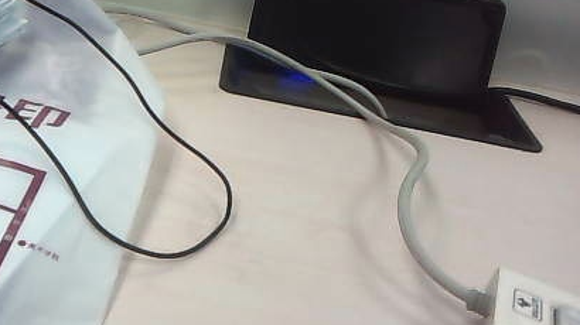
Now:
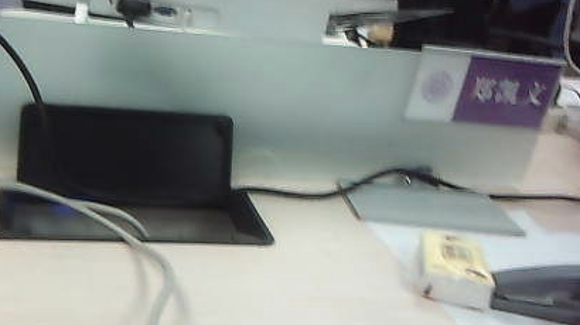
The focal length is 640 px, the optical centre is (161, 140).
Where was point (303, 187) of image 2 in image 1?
[578, 99]
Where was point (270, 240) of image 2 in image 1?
[537, 148]
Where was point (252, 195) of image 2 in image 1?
[513, 99]
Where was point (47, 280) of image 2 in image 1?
[278, 136]
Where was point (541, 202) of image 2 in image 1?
out of view
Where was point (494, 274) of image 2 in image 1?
out of view
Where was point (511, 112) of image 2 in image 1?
out of view
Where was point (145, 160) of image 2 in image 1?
[391, 38]
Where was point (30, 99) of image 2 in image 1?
out of view
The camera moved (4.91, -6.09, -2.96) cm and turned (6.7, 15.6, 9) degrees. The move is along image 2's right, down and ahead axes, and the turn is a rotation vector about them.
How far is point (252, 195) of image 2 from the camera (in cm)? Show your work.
Match in image 1: (513, 99)
Lens distortion: small
Corrected for the turn = (513, 99) rotated by (-6.7, -15.6, -9) degrees = (307, 138)
Shift in y = 138 - 195 = -57 px
Pixels from centre = 138 - 140 = -2 px
Depth = (focal length * move down - pixels from centre * move ahead) / shift = (640 * (-6.09) - (-2) * (-2.96)) / (-57) = (-3897.6 - 5.92) / (-57) = -3903.52 / (-57) = 68.5 cm
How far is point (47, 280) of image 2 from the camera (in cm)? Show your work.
Match in image 1: (278, 136)
Lens distortion: small
Corrected for the turn = (278, 136) rotated by (-6.7, -15.6, -9) degrees = (107, 206)
Shift in y = 206 - 280 = -74 px
Pixels from centre = 206 - 140 = 66 px
Depth = (focal length * move down - pixels from centre * move ahead) / shift = (640 * (-6.09) - 66 * (-2.96)) / (-74) = (-3897.6 - (-195.36)) / (-74) = -3702.24 / (-74) = 50.0 cm
